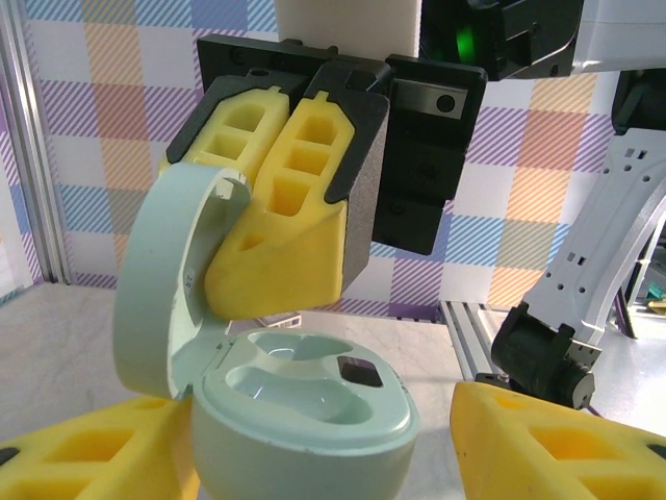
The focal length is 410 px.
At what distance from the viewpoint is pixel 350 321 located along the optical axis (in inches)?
26.08

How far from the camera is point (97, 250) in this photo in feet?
2.561

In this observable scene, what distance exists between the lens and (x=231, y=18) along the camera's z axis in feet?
2.026

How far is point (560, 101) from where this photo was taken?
618 millimetres

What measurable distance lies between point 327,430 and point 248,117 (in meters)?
0.088

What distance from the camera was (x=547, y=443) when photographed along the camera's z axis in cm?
7.2

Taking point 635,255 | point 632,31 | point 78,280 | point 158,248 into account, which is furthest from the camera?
point 78,280

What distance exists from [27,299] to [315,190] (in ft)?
2.494

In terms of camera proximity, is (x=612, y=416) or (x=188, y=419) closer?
(x=188, y=419)

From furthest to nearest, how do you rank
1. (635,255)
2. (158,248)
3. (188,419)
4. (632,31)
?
(635,255)
(632,31)
(188,419)
(158,248)

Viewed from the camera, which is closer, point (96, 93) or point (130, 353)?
point (130, 353)

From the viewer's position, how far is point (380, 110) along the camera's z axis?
111 mm

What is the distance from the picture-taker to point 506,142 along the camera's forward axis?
64.6 cm

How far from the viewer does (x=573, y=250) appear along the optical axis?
37.8 cm

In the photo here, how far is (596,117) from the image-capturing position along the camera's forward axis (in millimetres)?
623

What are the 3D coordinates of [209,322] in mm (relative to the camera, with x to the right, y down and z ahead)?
(-28, 17, 96)

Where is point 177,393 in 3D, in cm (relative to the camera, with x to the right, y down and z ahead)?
(-2.9, 2.7, 7.8)

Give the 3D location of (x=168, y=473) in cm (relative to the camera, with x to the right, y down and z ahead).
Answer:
(-3.1, 4.3, 7.9)

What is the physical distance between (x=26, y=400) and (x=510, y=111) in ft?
2.475

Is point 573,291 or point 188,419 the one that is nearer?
point 188,419

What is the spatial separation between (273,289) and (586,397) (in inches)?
15.50

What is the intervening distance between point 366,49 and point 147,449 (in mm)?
135
